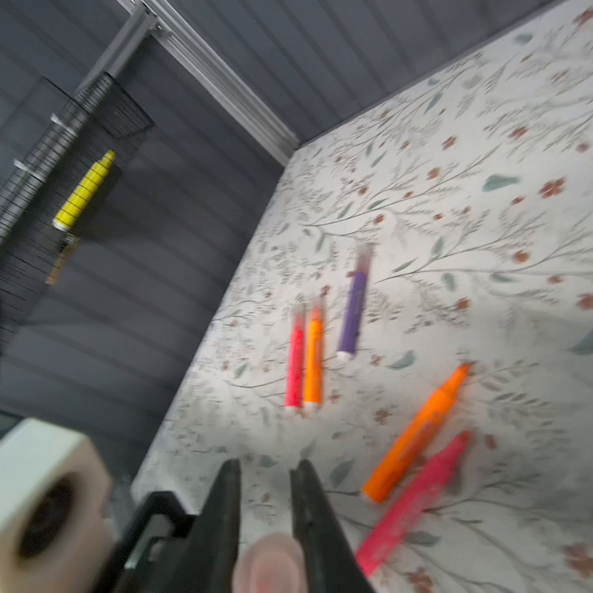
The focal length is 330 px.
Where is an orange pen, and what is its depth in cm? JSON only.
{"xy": [416, 437], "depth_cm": 24.3}
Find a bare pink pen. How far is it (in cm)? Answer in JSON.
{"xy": [439, 470], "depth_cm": 22.1}
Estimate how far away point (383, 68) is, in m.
0.54
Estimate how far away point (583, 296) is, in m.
0.21
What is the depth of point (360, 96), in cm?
60.4
